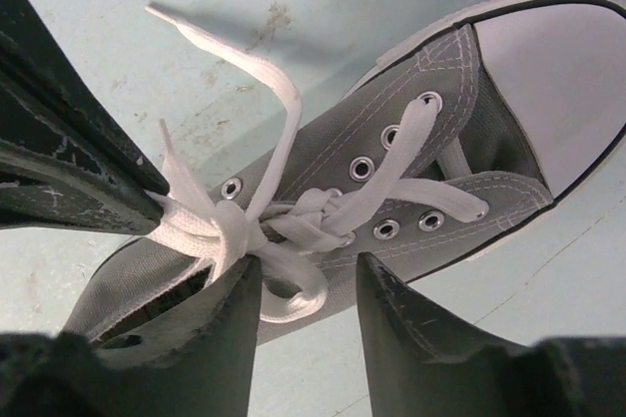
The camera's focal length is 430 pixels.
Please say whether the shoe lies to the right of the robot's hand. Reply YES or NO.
YES
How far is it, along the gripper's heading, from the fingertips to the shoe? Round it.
4 centimeters
